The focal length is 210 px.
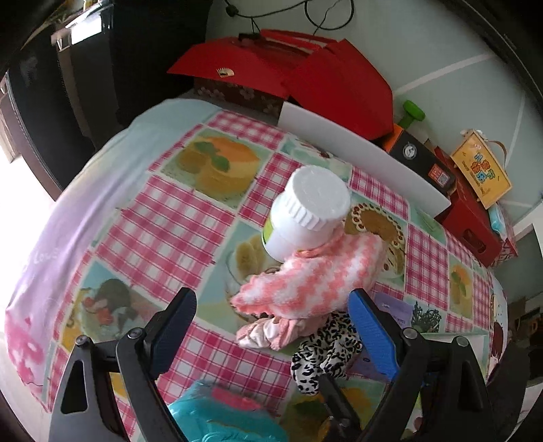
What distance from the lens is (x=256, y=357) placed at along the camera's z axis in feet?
0.56

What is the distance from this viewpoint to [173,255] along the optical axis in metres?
0.19

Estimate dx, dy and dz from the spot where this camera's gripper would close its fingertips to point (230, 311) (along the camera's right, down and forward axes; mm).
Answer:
(-38, 39, 54)

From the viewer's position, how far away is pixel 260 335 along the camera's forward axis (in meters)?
0.15

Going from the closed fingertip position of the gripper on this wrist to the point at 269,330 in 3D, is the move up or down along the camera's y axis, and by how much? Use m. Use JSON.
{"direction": "down", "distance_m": 0.038}

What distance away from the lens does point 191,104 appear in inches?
12.06

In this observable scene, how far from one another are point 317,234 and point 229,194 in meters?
0.13

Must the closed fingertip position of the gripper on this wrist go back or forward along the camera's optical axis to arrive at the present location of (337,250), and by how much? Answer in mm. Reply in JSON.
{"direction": "forward", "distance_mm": 49}

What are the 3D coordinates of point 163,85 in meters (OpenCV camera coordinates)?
(-0.283, -0.392, 0.393)

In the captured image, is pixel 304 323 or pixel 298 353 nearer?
pixel 304 323

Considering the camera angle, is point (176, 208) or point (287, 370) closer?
point (287, 370)

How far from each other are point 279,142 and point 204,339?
0.28 metres

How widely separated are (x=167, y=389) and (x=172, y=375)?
1.7 cm

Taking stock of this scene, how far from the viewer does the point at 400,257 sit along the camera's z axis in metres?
0.26

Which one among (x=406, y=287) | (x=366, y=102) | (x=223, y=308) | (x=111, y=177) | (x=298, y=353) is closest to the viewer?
(x=298, y=353)

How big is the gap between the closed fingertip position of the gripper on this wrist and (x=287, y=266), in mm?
33

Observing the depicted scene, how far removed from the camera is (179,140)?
0.846 ft

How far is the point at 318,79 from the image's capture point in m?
0.27

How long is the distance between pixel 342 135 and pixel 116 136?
0.38 metres

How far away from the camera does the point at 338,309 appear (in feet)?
0.46

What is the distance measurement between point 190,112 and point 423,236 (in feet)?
1.47

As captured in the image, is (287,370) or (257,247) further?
(257,247)

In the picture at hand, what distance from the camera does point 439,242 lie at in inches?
11.40

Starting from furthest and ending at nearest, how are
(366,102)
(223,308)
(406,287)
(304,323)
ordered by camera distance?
(366,102) → (406,287) → (223,308) → (304,323)

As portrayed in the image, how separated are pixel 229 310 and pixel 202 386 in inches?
3.05

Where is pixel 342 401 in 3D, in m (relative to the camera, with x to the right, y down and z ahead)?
(0.050, 0.115, 0.103)

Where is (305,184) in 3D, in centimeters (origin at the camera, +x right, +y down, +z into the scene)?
(2.4, -3.4, 14.2)
